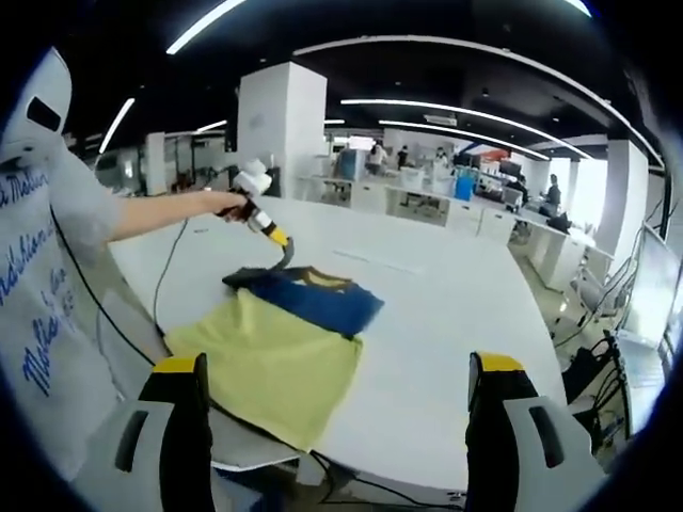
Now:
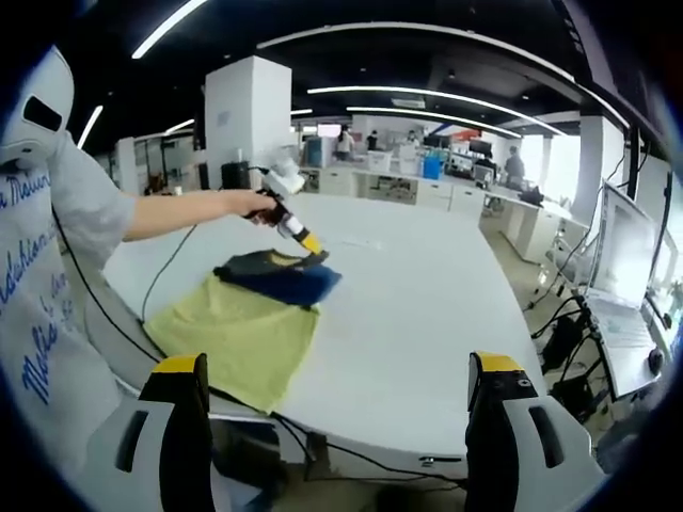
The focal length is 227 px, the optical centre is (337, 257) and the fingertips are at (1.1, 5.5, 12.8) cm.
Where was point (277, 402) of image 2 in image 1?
[317, 441]
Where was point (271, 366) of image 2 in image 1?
[311, 400]
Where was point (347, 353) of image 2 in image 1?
[391, 389]
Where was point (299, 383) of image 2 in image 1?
[340, 420]
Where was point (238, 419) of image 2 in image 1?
[276, 461]
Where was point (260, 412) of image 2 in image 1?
[299, 451]
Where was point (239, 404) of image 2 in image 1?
[277, 442]
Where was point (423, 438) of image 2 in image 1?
[455, 475]
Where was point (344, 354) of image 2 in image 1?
[388, 390]
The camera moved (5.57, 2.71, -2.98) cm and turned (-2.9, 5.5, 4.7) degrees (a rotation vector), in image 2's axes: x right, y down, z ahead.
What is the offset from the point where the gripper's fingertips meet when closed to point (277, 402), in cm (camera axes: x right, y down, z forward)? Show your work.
Match in image 1: (317, 441)
Lens distortion: too large to triangulate
Depth by eye ≈ 26.8 cm
Right of the camera ≈ -8.6 cm
Down from the camera ≈ 20.9 cm
From the fingertips = (right, down, depth) - fingertips = (-8.6, 20.9, 26.8) - (1.1, 5.5, 12.8) = (-9.7, 15.4, 14.0) cm
Between the fingers? no
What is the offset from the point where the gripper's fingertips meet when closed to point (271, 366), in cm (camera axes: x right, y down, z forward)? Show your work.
Match in image 1: (311, 400)
Lens distortion: too large to triangulate
Depth by eye ≈ 32.9 cm
Right of the camera ≈ -10.7 cm
Down from the camera ≈ 17.9 cm
From the fingertips = (right, down, depth) - fingertips = (-10.7, 17.9, 32.9) - (1.1, 5.5, 12.8) = (-11.8, 12.4, 20.1) cm
Between the fingers? no
